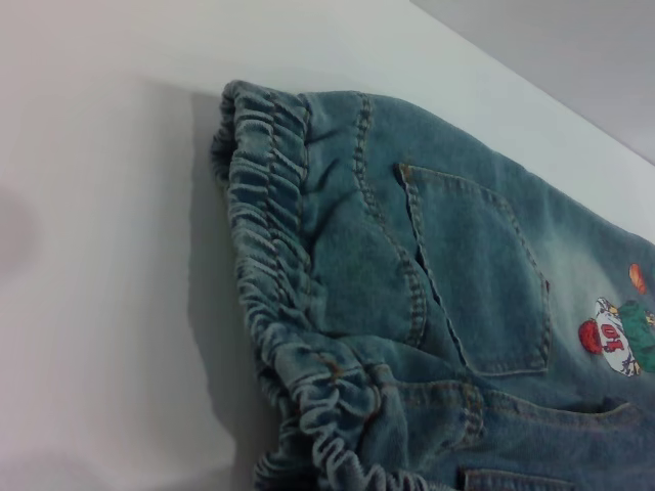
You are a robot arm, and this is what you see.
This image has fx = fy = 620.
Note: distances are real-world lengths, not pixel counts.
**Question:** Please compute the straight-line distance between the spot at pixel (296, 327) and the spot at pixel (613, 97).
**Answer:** 46.4 centimetres.

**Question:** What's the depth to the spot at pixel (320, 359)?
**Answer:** 24.5 centimetres.

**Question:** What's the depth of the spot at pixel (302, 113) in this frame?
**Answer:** 29.3 centimetres.

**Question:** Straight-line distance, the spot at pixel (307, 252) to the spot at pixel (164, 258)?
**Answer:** 6.6 centimetres.

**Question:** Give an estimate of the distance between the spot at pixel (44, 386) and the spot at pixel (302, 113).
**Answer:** 16.2 centimetres.

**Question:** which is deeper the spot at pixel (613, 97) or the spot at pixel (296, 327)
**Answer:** The spot at pixel (613, 97).

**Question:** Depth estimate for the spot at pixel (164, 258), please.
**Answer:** 24.8 centimetres.

